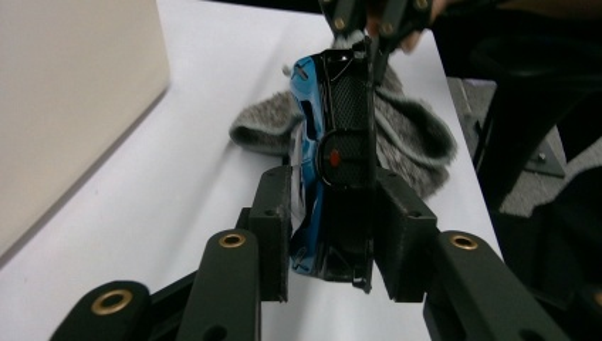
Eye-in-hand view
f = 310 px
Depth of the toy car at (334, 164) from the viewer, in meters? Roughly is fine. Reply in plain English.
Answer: The estimated depth of the toy car at (334, 164) from the camera is 0.09 meters.
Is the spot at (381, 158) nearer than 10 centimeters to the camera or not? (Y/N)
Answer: N
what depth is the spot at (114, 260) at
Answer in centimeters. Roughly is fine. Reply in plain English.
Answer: In camera coordinates, the spot at (114, 260) has a depth of 18 centimeters.
